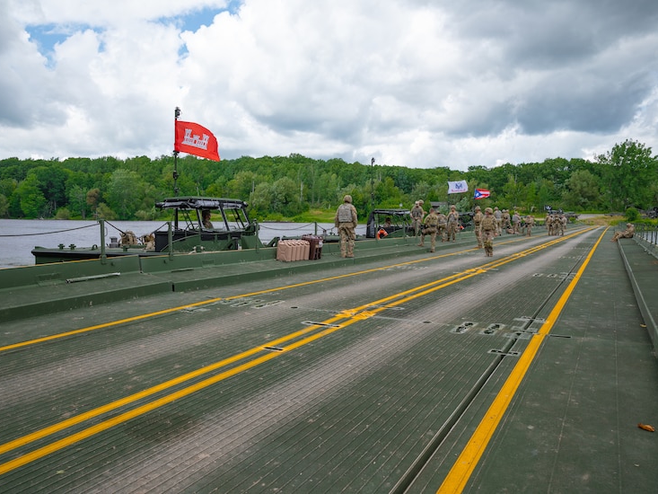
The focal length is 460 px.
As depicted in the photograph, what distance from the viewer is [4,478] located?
3020 millimetres

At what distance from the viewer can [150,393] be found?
4438mm

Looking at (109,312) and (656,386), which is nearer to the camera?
(656,386)

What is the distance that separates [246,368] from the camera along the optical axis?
515 centimetres

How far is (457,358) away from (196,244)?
38.1 ft

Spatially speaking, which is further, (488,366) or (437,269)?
(437,269)

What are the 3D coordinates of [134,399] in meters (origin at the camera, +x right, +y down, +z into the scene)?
(-1.84, 1.44, 4.30)

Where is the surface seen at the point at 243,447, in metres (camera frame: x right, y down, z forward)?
(-0.64, 1.50, 3.43)

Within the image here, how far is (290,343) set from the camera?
6.16 metres

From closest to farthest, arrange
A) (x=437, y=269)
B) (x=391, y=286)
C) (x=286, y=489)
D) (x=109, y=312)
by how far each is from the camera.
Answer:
(x=286, y=489)
(x=109, y=312)
(x=391, y=286)
(x=437, y=269)

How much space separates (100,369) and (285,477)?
304 centimetres

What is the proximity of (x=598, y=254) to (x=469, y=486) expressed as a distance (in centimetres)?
2283

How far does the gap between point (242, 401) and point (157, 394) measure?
0.86m

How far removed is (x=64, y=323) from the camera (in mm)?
7250

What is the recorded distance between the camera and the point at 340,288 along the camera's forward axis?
1104cm

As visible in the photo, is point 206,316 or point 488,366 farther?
point 206,316

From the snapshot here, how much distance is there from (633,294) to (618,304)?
5.34 feet

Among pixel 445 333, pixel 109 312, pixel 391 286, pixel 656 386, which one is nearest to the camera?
pixel 656 386

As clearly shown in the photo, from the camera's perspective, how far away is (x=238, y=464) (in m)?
3.20

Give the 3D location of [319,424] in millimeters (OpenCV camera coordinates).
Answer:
(-83, 1480, 3837)

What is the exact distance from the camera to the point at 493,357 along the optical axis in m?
5.68

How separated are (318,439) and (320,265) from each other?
1166 centimetres

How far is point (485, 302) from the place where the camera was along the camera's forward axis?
9.34m
